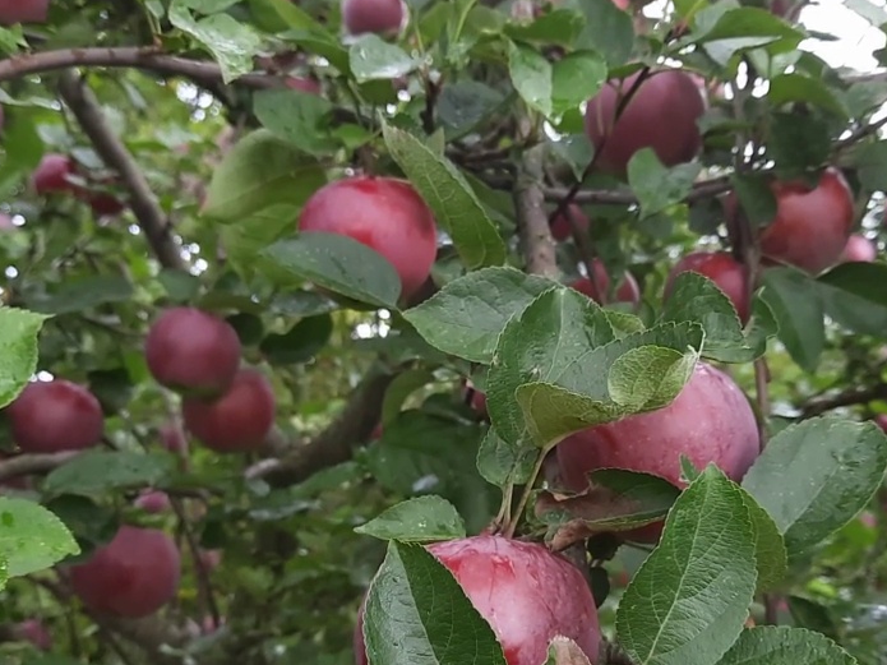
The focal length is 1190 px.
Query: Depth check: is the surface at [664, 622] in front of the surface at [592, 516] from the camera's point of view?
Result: yes
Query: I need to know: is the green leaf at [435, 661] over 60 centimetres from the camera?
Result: no
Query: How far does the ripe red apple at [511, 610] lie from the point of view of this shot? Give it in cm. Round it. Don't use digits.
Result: thirty-six centimetres
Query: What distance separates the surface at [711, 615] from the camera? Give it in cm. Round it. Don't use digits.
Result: thirty-four centimetres
